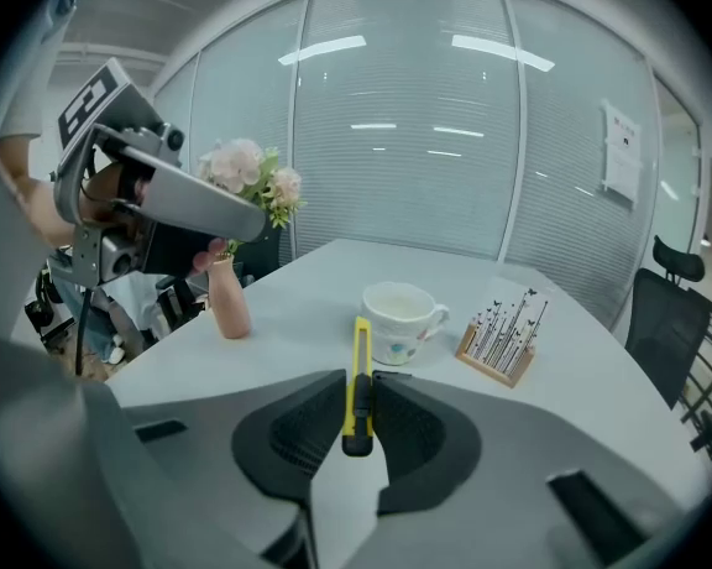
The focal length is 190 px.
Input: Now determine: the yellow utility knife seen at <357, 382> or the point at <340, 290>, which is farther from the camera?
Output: the point at <340, 290>
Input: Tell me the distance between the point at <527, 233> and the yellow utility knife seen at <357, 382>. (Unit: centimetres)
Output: roughly 101.8 centimetres
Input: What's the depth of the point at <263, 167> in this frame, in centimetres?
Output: roughly 17.8 centimetres
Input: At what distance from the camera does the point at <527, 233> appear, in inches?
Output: roughly 26.4 inches
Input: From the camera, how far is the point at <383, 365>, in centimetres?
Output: roughly 25.4 centimetres
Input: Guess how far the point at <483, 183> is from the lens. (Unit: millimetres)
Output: roughly 659 millimetres
